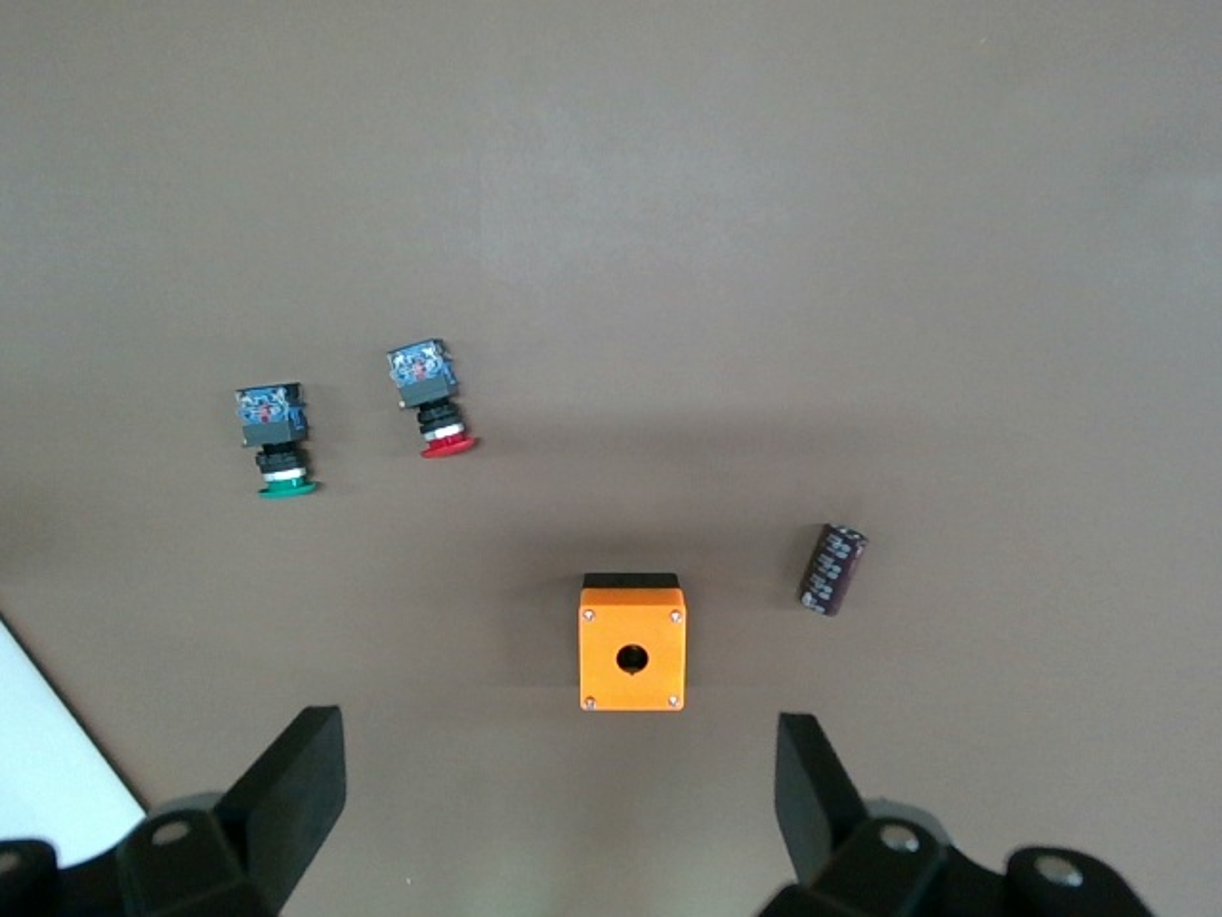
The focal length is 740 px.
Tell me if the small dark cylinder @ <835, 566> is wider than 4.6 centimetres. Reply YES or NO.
NO
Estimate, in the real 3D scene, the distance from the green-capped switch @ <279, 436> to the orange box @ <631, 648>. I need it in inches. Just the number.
11.2
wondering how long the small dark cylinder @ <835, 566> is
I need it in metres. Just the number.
0.066
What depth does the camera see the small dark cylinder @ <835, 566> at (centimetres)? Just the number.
53.0
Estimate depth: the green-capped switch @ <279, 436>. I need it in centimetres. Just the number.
50.5
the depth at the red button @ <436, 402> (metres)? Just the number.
0.506
